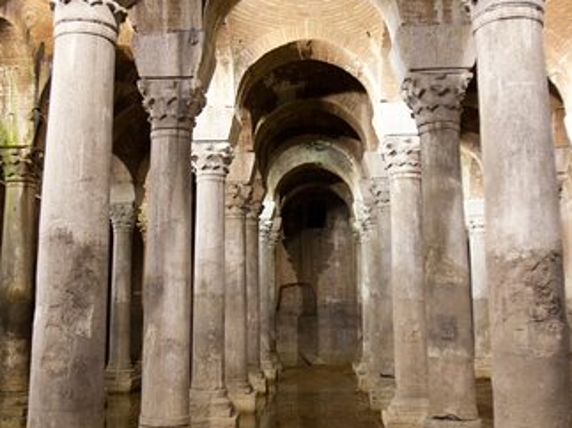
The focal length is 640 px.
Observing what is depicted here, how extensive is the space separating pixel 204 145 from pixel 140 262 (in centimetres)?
1119

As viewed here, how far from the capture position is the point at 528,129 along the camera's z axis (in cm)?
419

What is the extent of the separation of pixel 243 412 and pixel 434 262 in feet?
18.2

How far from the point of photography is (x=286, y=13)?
11.0 meters

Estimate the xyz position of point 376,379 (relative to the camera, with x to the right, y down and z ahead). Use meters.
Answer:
(1.69, 3.10, 11.86)

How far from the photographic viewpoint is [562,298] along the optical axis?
13.1ft

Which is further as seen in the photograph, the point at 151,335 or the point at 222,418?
the point at 222,418

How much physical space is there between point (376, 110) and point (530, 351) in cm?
716

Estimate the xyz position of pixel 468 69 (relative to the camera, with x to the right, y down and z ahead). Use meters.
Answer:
(2.07, -1.63, 7.40)

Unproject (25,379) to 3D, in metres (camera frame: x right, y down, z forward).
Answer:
(-4.04, 2.58, 9.86)

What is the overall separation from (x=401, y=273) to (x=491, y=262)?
5.21 metres

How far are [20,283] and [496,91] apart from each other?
27.7 ft

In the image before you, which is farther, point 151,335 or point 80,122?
point 151,335

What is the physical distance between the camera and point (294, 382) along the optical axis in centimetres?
1673

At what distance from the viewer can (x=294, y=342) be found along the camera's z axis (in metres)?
24.4

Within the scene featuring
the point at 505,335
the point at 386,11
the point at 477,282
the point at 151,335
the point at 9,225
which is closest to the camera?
the point at 505,335

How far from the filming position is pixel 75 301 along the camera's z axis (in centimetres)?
415

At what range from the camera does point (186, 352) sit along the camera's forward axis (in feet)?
22.7

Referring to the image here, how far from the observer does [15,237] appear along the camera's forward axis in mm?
10522

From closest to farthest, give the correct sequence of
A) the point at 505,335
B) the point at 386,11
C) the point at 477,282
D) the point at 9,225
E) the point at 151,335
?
the point at 505,335, the point at 151,335, the point at 386,11, the point at 9,225, the point at 477,282

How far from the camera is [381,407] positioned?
11176 mm

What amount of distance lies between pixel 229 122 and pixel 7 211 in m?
3.98

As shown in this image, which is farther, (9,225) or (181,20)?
(9,225)
